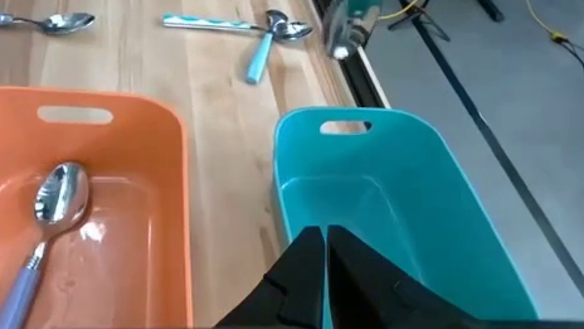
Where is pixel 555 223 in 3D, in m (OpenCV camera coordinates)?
(1.105, 0.248, 1.710)

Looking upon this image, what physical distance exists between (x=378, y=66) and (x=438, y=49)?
513 mm

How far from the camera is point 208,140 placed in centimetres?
37.8

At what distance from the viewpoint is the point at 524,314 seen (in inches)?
10.24

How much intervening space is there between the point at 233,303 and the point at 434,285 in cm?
16.2

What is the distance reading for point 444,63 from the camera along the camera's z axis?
2.289 meters

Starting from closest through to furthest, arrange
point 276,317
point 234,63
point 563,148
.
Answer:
point 276,317 < point 234,63 < point 563,148

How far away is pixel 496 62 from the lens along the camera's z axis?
8.071 ft

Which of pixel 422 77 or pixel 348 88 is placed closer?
pixel 348 88

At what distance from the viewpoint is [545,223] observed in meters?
1.693

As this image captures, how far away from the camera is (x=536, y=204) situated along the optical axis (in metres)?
1.754

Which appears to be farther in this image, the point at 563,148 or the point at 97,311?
the point at 563,148

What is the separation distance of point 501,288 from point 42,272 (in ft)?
1.011

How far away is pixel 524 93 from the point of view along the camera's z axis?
2.322 metres

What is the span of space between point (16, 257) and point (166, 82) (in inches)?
8.32

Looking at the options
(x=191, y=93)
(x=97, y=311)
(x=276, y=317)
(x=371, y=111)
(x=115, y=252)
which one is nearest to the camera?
(x=276, y=317)

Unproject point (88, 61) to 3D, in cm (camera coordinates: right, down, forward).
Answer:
(-19.9, -10.1, 40.0)

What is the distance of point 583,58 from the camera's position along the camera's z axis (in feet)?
9.305

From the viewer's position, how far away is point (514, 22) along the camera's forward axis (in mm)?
2890

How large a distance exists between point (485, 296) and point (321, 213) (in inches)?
5.52

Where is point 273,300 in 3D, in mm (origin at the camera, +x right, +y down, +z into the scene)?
(-3, 22, 65)

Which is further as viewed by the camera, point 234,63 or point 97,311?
point 234,63

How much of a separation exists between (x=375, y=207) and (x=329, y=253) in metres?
0.297
